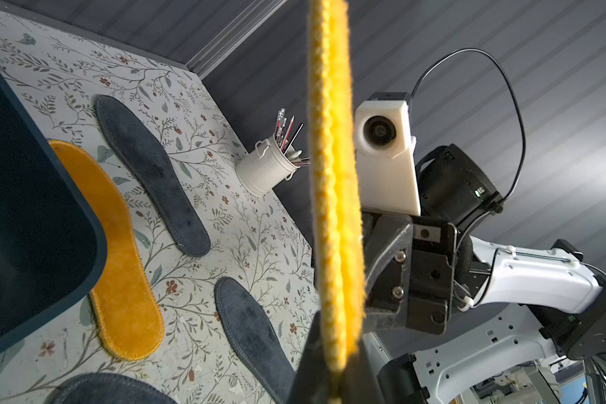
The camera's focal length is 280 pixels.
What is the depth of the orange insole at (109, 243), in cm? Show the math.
Real size: about 22.5 cm
Opposite edges: (85, 151), (139, 359)
Size in pixels = sqrt((139 - 85)^2 + (359 - 151)^2) = 215 px
Distance = focal length * real size / size in pixels = 280 * 22.5 / 215 = 29.3 cm
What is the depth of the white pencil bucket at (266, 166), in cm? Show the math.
Real size: about 11.2 cm
Opposite edges: (243, 185), (282, 153)
Size in pixels = sqrt((282 - 243)^2 + (185 - 153)^2) = 50 px
Distance = focal length * real size / size in pixels = 280 * 11.2 / 50 = 62.7 cm
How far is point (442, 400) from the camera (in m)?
0.404
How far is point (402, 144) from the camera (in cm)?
17.7
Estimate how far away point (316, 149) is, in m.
0.075
